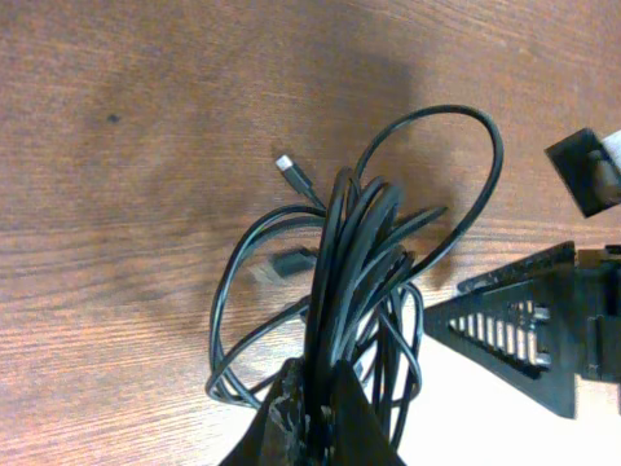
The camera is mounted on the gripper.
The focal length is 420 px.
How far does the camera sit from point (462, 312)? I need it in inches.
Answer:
I'd say 8.6 inches.
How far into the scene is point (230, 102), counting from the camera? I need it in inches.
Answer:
I'd say 8.8 inches.
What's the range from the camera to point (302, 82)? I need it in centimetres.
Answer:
24.3 centimetres or so.
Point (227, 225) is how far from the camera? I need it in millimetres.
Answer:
The camera is 226 millimetres from point (227, 225).
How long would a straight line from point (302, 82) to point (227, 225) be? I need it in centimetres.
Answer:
Around 9.4 centimetres.
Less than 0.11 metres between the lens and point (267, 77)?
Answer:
No
